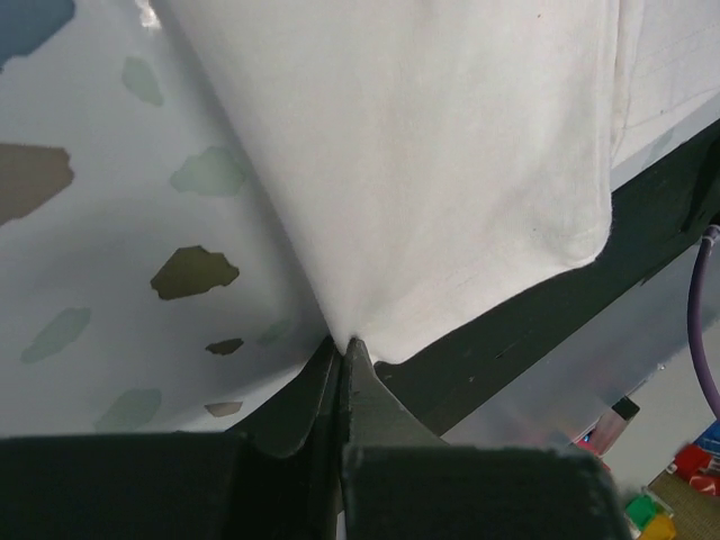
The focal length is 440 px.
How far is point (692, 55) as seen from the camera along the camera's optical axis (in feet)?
0.557

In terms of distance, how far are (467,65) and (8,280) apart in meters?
0.110

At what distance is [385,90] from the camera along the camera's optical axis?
10.0 cm

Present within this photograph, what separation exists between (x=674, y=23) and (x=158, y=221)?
0.591 ft

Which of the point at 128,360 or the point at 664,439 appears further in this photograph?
the point at 664,439

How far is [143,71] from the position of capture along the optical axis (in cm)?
7.2

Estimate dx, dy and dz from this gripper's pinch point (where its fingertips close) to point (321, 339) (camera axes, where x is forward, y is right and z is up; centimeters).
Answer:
(-0.2, -0.7, 0.3)

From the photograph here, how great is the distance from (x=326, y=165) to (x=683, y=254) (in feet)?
1.106

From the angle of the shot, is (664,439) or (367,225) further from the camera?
(664,439)

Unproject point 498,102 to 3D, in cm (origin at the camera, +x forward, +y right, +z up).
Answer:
(12.2, 3.7, 4.8)

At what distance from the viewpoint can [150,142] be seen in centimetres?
7.9

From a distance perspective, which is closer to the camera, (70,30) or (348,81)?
(70,30)

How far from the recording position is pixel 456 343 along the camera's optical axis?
0.198 meters

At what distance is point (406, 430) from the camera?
0.076m

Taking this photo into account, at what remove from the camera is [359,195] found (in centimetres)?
11.3

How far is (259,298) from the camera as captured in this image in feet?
0.389

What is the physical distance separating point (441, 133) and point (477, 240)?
0.154 ft

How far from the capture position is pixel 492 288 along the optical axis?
6.72 inches

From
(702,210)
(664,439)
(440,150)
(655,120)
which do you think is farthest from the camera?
(664,439)

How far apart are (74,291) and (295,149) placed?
0.054 metres

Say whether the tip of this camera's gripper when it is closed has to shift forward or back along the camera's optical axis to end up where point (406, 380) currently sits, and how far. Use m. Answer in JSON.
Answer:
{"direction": "forward", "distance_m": 0.044}

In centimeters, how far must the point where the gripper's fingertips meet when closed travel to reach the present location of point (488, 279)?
6.1

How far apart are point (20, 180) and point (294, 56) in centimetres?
5.2

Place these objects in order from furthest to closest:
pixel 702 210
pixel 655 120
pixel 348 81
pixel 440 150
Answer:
1. pixel 702 210
2. pixel 655 120
3. pixel 440 150
4. pixel 348 81

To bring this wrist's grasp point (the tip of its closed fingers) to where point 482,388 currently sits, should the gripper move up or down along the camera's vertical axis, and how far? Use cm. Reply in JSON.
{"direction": "down", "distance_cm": 4.1}

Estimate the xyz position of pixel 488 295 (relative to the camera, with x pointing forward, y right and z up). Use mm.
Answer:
(172, 48, -8)

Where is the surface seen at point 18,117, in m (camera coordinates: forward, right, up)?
(0.067, -0.054, 0.024)
